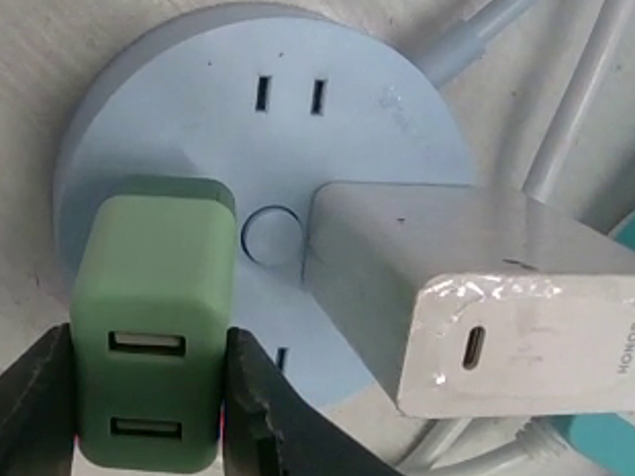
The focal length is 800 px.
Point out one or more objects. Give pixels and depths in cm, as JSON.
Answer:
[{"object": "green plug", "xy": [150, 331], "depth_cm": 12.7}, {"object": "round blue hub", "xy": [246, 105], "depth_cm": 17.6}, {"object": "white charger", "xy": [493, 319], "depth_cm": 14.5}]

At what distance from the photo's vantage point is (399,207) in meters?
0.174

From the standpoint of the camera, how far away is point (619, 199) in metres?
0.250

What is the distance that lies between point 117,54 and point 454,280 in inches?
3.99

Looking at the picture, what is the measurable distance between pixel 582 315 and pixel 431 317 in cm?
2.9

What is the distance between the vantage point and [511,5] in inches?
8.29

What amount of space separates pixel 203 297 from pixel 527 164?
0.137 m

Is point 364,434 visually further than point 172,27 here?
Yes

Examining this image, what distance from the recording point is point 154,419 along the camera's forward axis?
0.134 meters

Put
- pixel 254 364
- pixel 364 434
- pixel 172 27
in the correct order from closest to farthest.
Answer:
pixel 254 364, pixel 172 27, pixel 364 434

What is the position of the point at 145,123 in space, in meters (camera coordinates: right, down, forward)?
(-0.037, -0.025, 0.171)

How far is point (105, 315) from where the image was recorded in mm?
125

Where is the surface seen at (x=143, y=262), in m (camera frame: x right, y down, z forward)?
(-0.029, 0.004, 0.132)

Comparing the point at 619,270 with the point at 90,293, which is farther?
the point at 619,270

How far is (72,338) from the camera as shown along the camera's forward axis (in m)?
0.129

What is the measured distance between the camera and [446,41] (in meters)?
0.206

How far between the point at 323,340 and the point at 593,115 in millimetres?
102

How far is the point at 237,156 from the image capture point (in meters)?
0.179
